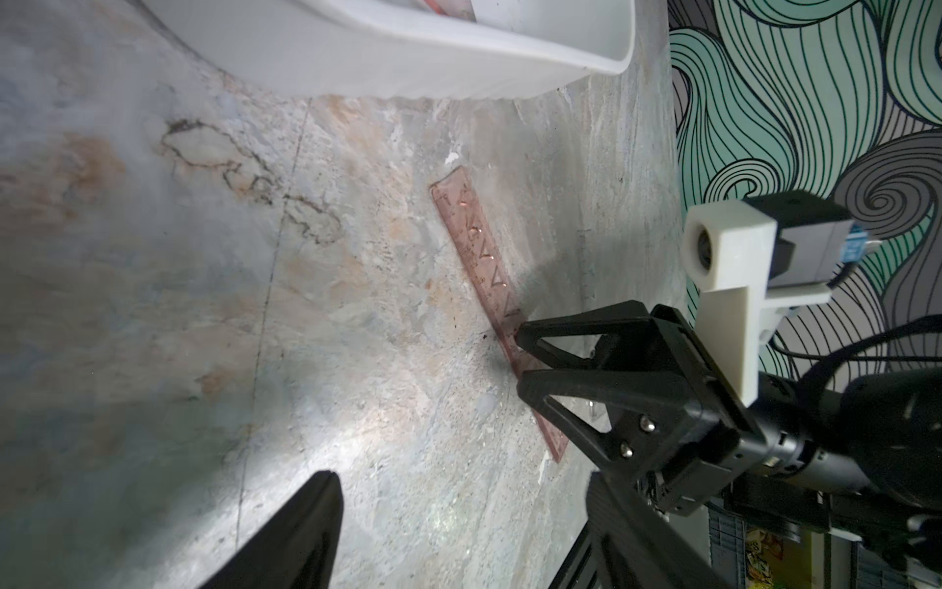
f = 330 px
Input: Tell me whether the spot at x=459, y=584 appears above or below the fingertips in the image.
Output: below
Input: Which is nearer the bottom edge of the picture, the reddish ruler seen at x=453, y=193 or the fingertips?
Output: the fingertips
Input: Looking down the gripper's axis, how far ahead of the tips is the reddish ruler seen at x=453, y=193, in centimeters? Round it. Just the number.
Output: 12
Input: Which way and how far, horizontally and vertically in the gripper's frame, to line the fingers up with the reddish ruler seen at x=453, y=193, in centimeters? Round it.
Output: left 1, then up 6
